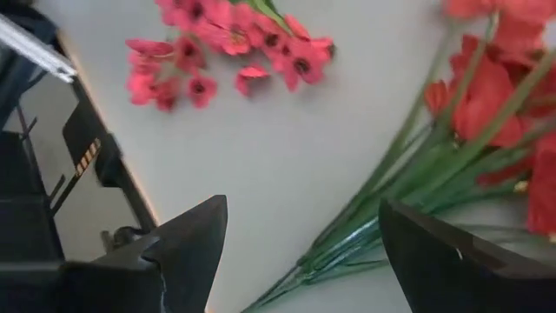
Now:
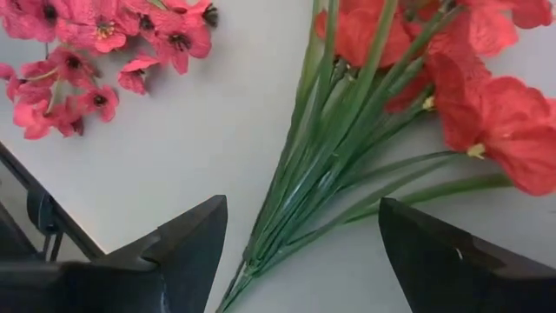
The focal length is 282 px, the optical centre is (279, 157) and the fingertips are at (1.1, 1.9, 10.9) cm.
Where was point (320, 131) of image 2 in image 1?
[411, 178]
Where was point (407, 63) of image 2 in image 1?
[513, 150]
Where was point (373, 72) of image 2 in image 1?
[479, 147]
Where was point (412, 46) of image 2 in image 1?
[522, 137]
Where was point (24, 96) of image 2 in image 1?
[142, 68]
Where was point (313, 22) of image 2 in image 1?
[423, 88]
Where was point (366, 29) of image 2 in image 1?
[485, 112]
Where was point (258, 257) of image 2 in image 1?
[315, 268]
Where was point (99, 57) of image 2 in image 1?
[214, 54]
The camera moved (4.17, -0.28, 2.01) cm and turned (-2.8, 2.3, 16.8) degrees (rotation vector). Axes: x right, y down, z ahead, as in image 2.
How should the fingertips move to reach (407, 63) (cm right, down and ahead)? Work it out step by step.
Same point in image 1: (513, 150)
Lens distortion: small
Corrected for the turn = (513, 150) rotated by (2.8, -2.3, -16.8) degrees = (483, 73)
Shift in x = 483 − 407 = 76 px
Pixels from centre = 483 − 279 = 204 px
Depth = (focal length × move right − pixels from centre × move ahead) / shift = (282 × 4.17 − 204 × 2.01) / 76 = (1175.94 − 410.04) / 76 = 765.9 / 76 = 10.1 cm
Right of the camera = (x − centre x) × depth / focal length = (407 − 279) × 10.1 / 282 = 4.6 cm
Down from the camera = (y − centre y) × depth / focal length = (63 − 157) × 10.1 / 282 = -3.4 cm
From the fingertips = (right, down, depth) − fingertips = (4.6, -3.4, 10.1) − (1.1, 1.9, 10.9) = (3.5, -5.3, -0.8) cm
Between the fingers? no
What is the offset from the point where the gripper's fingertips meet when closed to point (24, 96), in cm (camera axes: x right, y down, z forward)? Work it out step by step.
Same point in image 1: (142, 68)
Lens distortion: small
Corrected for the turn = (142, 68) rotated by (2.8, -2.3, -16.8) degrees = (103, 98)
Shift in x = 103 − 24 = 79 px
Pixels from centre = 103 − 279 = -176 px
Depth = (focal length × move right − pixels from centre × move ahead) / shift = (282 × 4.17 − (-176) × 2.01) / 79 = (1175.94 − (-353.76)) / 79 = 1529.7 / 79 = 19.4 cm
Right of the camera ≈ -17.8 cm
Down from the camera ≈ -4.2 cm
From the fingertips = (right, down, depth) − fingertips = (-17.8, -4.2, 19.4) − (1.1, 1.9, 10.9) = (-18.9, -6.1, 8.5) cm
Between the fingers? no
